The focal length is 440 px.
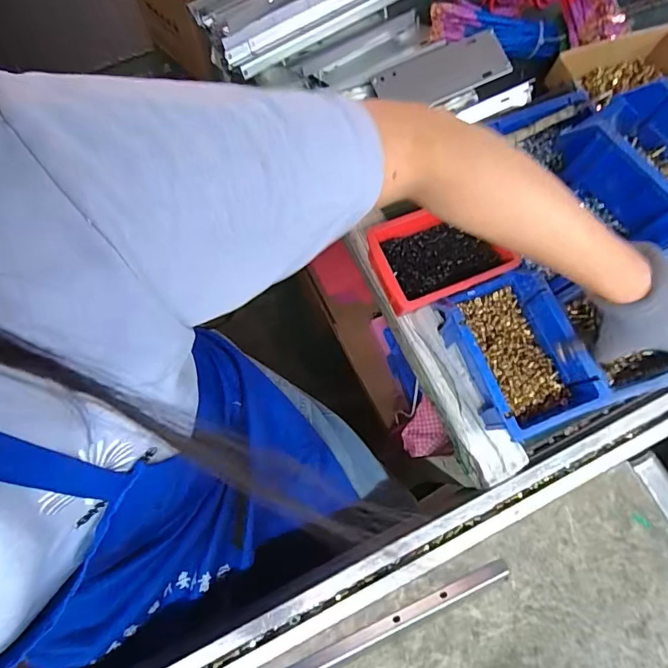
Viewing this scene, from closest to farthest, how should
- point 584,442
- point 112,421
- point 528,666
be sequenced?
point 112,421 < point 528,666 < point 584,442

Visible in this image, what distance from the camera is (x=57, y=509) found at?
0.229 m

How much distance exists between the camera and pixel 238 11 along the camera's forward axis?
54.7 cm

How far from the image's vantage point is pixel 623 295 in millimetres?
340

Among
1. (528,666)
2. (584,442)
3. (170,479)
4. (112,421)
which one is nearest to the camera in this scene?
(112,421)

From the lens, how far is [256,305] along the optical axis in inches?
44.06

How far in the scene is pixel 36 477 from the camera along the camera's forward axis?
20.2cm

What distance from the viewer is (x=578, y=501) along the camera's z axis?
1.559 ft

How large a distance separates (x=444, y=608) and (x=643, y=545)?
0.222 meters

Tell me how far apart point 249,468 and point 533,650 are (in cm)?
36.2

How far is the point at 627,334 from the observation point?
37.9cm

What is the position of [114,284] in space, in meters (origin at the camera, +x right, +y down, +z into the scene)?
(-0.091, -0.021, 0.183)

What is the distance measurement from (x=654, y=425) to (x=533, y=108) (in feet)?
1.269

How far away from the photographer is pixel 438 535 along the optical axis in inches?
18.23

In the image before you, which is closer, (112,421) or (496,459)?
(112,421)

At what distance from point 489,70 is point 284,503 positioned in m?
0.616

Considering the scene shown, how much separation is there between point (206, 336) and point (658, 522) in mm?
547

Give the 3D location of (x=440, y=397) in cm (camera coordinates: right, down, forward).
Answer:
(11.8, 7.1, 48.9)

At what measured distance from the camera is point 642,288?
34.0 centimetres

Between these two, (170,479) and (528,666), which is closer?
(528,666)

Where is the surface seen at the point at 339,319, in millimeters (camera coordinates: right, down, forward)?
(11, -29, 873)

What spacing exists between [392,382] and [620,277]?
55.3 cm

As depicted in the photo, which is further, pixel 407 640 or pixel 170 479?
pixel 170 479
